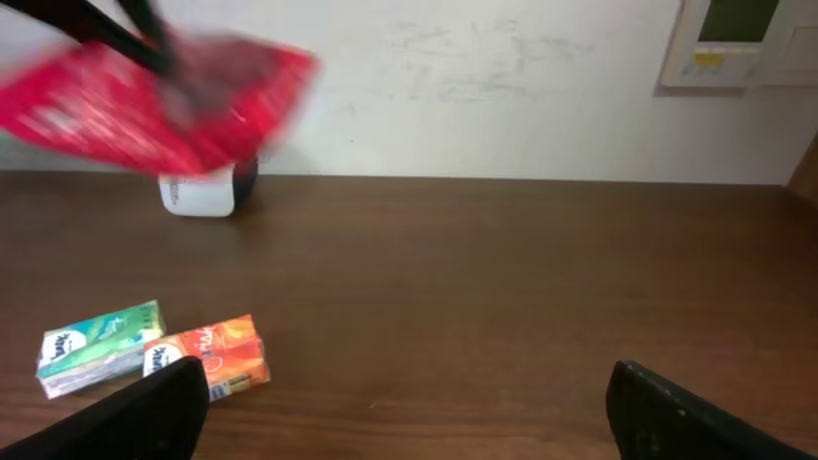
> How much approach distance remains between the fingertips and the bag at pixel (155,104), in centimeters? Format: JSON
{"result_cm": 14.0}
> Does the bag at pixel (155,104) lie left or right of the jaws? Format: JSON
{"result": "left"}
